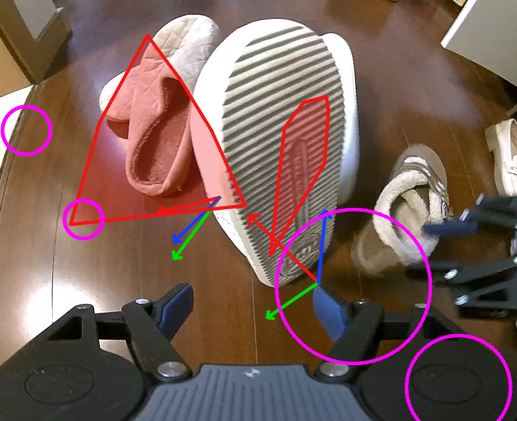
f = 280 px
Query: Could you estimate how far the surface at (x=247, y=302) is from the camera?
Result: 32.5 cm
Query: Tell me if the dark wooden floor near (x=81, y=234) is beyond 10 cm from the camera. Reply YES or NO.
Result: YES
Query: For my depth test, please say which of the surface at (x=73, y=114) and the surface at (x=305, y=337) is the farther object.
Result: the surface at (x=73, y=114)
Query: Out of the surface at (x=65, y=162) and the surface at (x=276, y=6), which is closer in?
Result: the surface at (x=65, y=162)
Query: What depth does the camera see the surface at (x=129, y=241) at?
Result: 33.2 cm
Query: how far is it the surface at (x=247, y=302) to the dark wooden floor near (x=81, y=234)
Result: 24.4 cm
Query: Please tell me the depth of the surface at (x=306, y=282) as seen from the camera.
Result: 33.9 cm
